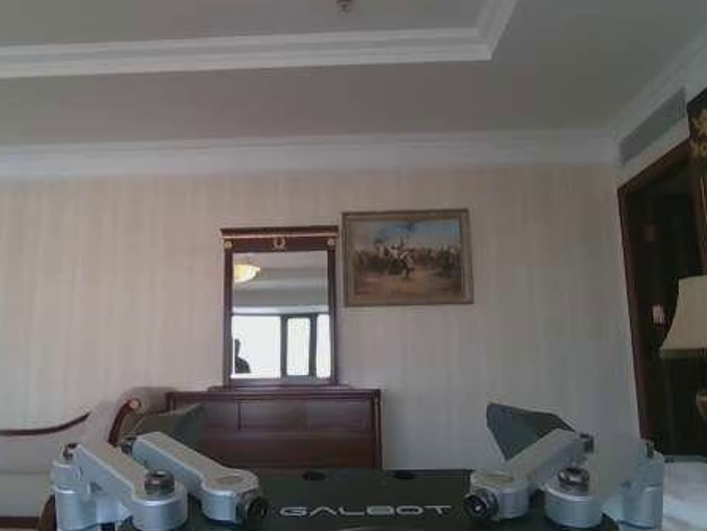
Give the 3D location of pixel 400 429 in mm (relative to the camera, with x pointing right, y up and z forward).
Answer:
(277, -977, 3716)

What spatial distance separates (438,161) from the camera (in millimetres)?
4028

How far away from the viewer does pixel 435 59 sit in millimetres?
3102

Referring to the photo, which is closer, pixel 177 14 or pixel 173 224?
pixel 177 14

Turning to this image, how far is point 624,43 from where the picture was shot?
10.035ft

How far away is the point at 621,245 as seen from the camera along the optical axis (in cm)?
394.0

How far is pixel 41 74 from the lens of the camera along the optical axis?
306.2 cm

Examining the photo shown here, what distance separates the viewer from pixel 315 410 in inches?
128.94

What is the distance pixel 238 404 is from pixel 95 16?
6.666ft

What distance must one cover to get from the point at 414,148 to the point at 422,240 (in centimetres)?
60.3

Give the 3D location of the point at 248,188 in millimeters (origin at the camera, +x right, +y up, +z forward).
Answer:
(-683, 497, 3979)

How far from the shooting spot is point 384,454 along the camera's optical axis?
3688 mm

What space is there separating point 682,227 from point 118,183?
3438 mm

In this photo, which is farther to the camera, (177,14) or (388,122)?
(388,122)

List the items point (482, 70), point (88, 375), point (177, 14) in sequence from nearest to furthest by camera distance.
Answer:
point (177, 14), point (482, 70), point (88, 375)

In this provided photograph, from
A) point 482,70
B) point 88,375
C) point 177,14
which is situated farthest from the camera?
point 88,375

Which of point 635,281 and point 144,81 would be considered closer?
point 144,81

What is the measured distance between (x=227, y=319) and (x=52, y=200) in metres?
1.418

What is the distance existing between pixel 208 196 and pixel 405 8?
5.757 ft

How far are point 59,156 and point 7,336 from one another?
3.977ft

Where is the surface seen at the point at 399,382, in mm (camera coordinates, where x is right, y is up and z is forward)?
(271, -704, 3769)

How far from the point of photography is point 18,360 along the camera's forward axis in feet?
12.261

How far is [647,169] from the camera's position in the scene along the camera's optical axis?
3.557m
